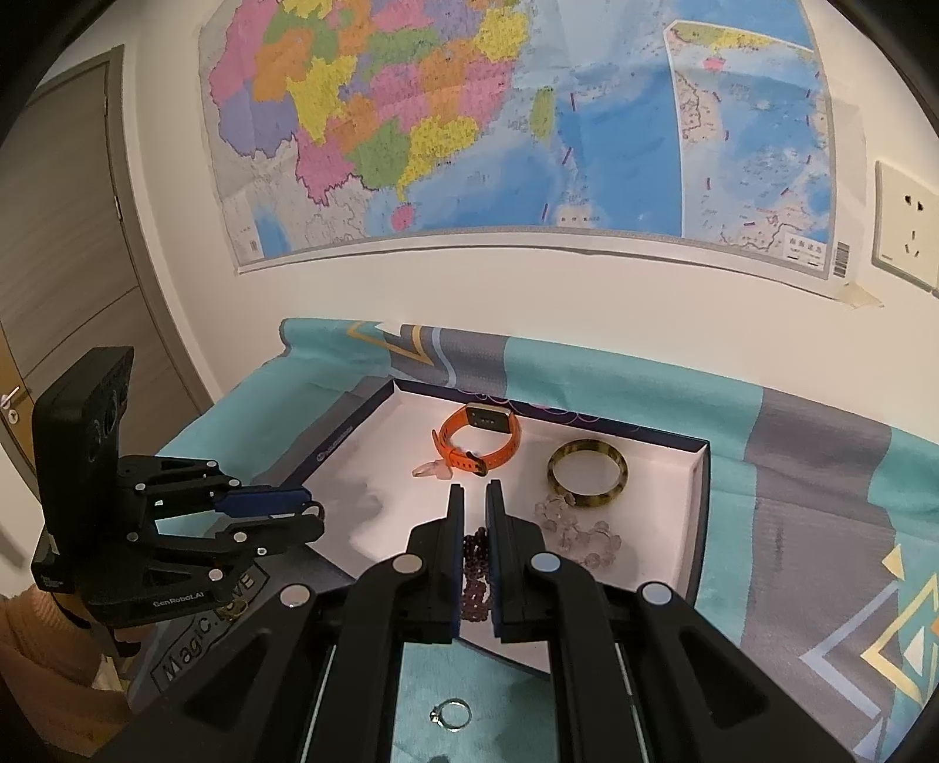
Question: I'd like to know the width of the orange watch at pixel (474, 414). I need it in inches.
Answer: Around 2.7in, I'd say.

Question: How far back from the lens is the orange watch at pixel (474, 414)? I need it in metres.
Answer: About 0.313m from the camera.

